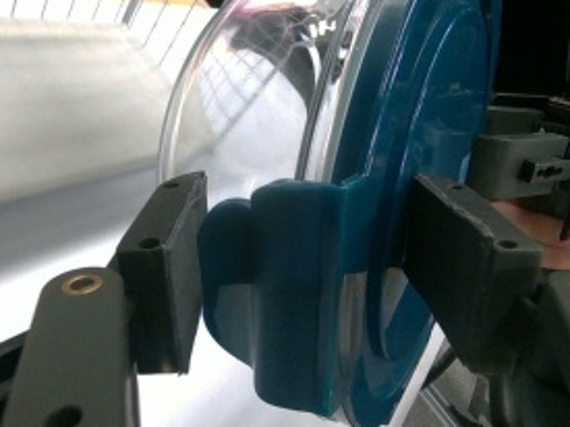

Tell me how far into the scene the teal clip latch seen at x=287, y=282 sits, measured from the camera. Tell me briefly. That's 9.4 centimeters.
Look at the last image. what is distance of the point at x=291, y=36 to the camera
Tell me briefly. 11.5 centimeters, roughly.
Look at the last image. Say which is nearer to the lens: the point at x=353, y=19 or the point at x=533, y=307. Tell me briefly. The nearer one is the point at x=533, y=307.
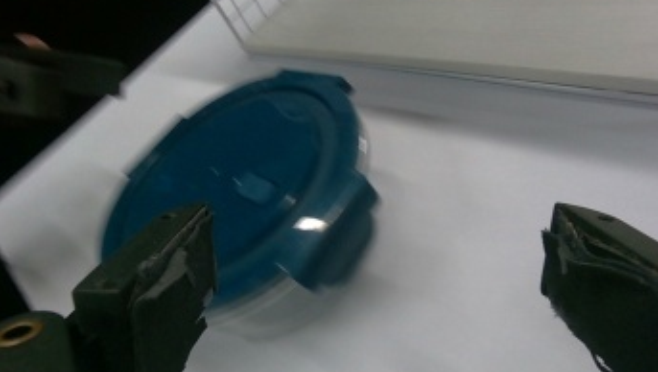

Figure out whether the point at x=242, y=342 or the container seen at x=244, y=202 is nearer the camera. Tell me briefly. It's the container seen at x=244, y=202.
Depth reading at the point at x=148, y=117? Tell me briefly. 44.5 centimeters or so.
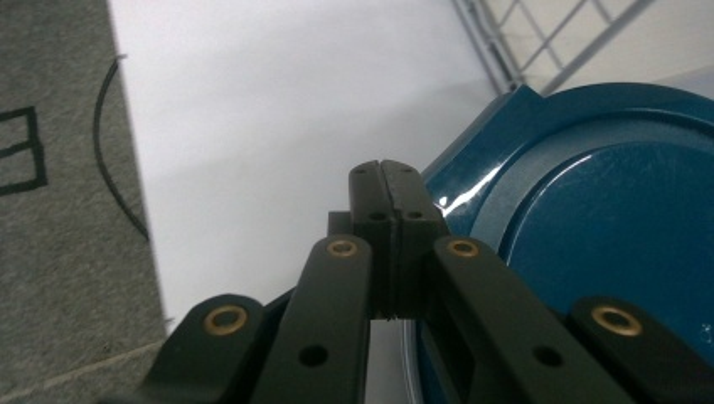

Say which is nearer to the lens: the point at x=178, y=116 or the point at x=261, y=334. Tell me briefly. Pretty sure it's the point at x=261, y=334.
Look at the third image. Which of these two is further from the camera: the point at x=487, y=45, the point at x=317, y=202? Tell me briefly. Farther: the point at x=487, y=45
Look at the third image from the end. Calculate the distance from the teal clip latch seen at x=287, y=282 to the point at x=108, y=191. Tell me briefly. Close to 27.5 centimeters.
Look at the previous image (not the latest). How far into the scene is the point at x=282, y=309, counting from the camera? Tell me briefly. Looks like 23.1 centimeters.
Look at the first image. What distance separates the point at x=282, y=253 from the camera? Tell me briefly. It's about 9.2 centimeters away.
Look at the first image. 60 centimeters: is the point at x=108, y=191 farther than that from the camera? No.
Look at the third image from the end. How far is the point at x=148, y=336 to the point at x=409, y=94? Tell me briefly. Around 7.4 centimeters.
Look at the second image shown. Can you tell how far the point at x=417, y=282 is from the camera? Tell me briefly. Estimated at 20.7 centimeters.
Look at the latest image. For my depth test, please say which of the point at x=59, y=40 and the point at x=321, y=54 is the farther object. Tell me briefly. The point at x=59, y=40 is the more distant one.
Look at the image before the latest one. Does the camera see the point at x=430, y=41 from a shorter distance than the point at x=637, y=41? No.
